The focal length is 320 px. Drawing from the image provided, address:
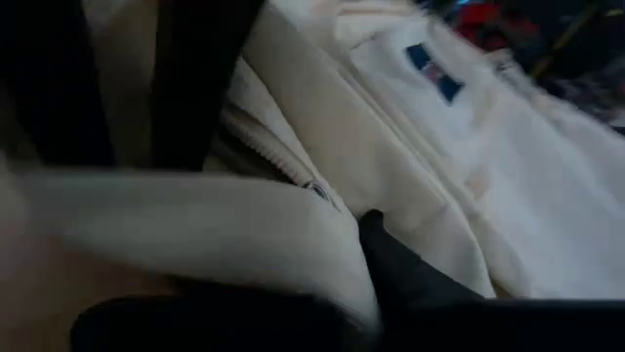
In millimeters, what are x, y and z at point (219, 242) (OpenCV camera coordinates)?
(-18, 12, 62)

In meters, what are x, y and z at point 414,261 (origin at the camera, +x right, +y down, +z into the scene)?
(0.023, 0.019, 0.073)

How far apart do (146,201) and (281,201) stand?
0.027 m

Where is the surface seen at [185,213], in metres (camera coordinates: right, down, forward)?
(-0.026, 0.007, 0.063)

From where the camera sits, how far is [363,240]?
8.5cm

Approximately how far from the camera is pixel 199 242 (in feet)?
0.202

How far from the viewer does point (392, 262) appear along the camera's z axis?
0.072 m

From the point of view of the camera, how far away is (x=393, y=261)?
0.237ft

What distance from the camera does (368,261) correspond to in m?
0.075

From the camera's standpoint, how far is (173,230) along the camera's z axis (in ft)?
0.204

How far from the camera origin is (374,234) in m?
0.090

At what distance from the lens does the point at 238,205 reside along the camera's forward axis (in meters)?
0.064

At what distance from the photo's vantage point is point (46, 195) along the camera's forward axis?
6.2cm

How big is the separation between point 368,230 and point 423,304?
0.039 meters
